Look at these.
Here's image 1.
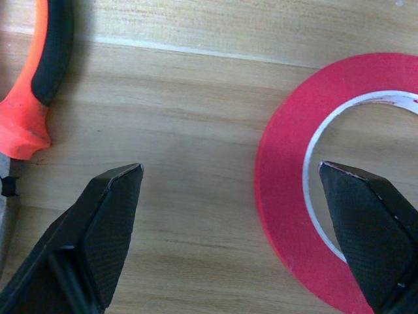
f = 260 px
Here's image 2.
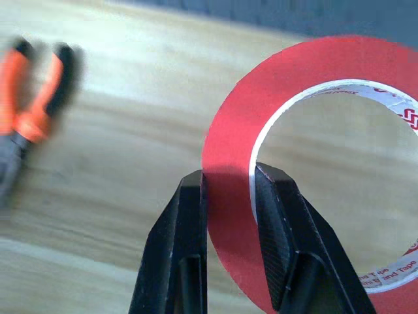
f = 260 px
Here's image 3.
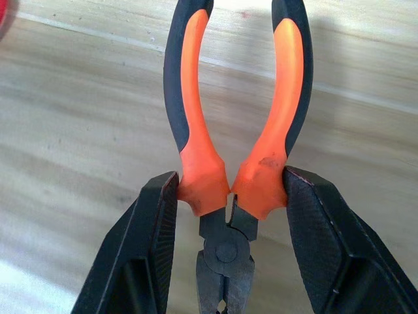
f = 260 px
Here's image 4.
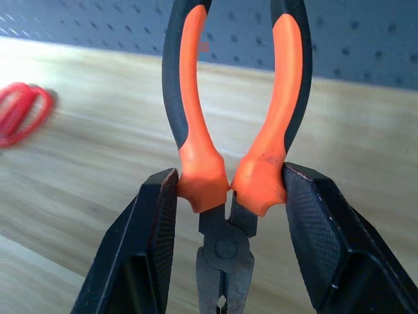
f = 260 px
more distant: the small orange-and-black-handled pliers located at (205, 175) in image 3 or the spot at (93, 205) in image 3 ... The spot at (93, 205) in image 3.
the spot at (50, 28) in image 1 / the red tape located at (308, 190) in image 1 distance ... 5.1 inches.
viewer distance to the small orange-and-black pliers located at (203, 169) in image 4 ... 3.5 inches.
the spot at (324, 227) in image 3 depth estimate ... 2.6 inches.
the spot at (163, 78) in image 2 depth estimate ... 9.3 inches.
